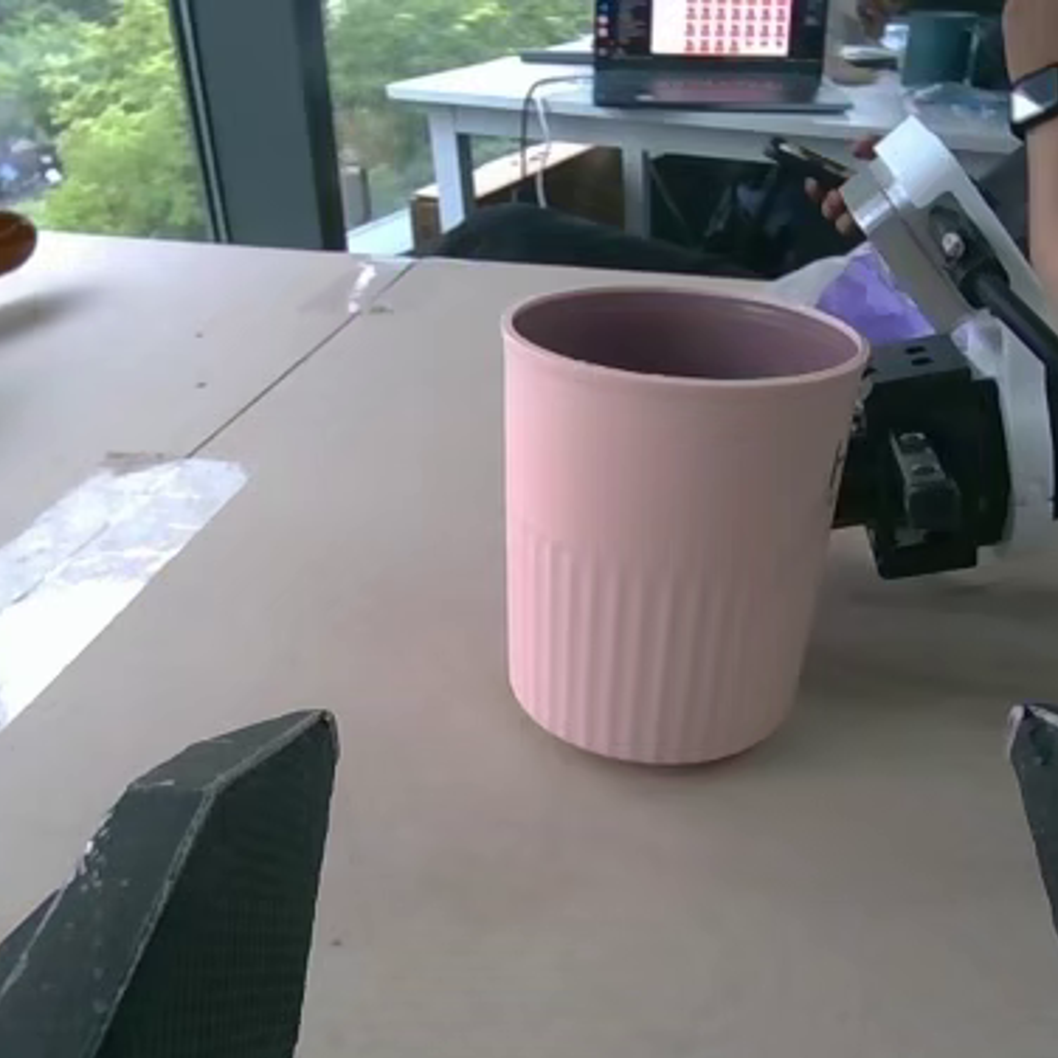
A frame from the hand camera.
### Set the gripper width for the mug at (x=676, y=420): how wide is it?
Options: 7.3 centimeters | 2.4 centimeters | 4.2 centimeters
7.3 centimeters

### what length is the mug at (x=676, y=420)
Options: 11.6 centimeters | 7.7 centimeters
11.6 centimeters

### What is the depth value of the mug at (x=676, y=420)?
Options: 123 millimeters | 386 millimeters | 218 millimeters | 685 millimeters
218 millimeters

